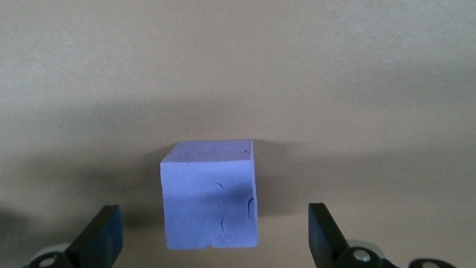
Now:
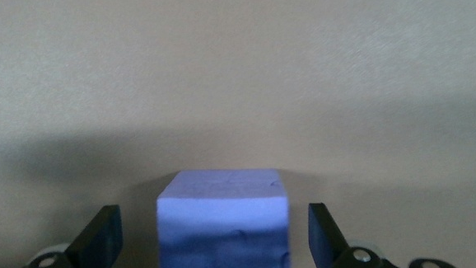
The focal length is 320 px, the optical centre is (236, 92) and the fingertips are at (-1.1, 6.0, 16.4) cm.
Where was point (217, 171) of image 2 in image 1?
[207, 141]
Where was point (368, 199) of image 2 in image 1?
[326, 161]
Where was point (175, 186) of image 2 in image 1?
[173, 154]
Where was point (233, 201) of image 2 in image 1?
[214, 163]
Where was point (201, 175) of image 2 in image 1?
[194, 145]
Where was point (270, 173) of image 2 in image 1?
[246, 142]
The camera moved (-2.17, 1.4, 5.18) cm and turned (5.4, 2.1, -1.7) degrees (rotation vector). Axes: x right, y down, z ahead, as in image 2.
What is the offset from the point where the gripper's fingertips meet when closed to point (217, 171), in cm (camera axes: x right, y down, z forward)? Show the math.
In image 1: (207, 141)
Lens distortion: small
Corrected for the turn = (207, 141) rotated by (-5.4, -2.1, 1.7) degrees = (193, 172)
Shift in x = 193 - 217 = -24 px
Pixels from centre = 193 - 236 = -43 px
Depth = (focal length * move right - pixels from centre * move ahead) / shift = (320 * (-2.17) - (-43) * 5.18) / (-24) = (-694.4 - (-222.74)) / (-24) = -471.66 / (-24) = 19.7 cm
Right of the camera = (x - centre x) * depth / focal length = (217 - 236) * 19.7 / 320 = -1.2 cm
Down from the camera = (y - centre y) * depth / focal length = (171 - 92) * 19.7 / 320 = 4.9 cm
From the fingertips = (right, down, depth) - fingertips = (-1.2, 4.9, 19.7) - (-1.1, 6.0, 16.4) = (-0.1, -1.1, 3.3) cm
Between the fingers? no
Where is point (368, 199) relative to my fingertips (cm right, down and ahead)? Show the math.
In image 1: (326, 161)
Lens distortion: small
Corrected for the turn = (326, 161) rotated by (-5.4, -2.1, 1.7) degrees = (313, 195)
Shift in x = 313 - 368 = -55 px
Pixels from centre = 313 - 236 = 77 px
Depth = (focal length * move right - pixels from centre * move ahead) / shift = (320 * (-2.17) - 77 * 5.18) / (-55) = (-694.4 - 398.86) / (-55) = -1093.26 / (-55) = 19.9 cm
Right of the camera = (x - centre x) * depth / focal length = (368 - 236) * 19.9 / 320 = 8.2 cm
Down from the camera = (y - centre y) * depth / focal length = (199 - 92) * 19.9 / 320 = 6.7 cm
From the fingertips = (right, down, depth) - fingertips = (8.2, 6.7, 19.9) - (-1.1, 6.0, 16.4) = (9.3, 0.7, 3.5) cm
Between the fingers? no
